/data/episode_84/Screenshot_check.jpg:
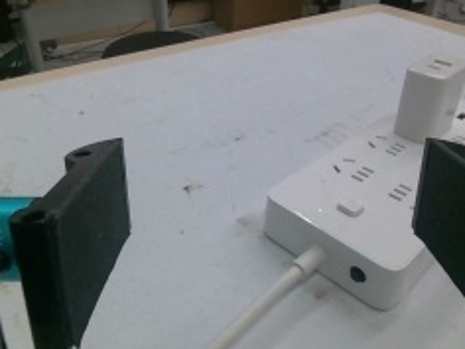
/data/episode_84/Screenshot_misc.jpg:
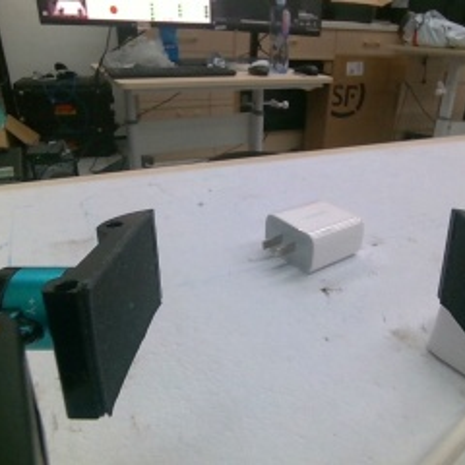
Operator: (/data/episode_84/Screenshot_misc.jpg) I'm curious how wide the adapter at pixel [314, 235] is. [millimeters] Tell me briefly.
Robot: It's about 61 millimetres across.
